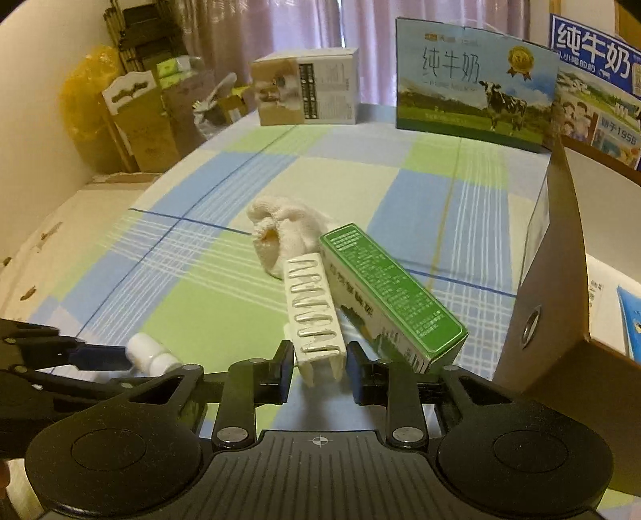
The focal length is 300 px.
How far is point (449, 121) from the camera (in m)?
0.414
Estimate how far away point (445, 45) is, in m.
0.319
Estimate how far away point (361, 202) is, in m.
0.316
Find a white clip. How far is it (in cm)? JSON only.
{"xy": [315, 335], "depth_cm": 15.6}
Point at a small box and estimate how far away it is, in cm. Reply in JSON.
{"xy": [301, 87], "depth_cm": 43.8}
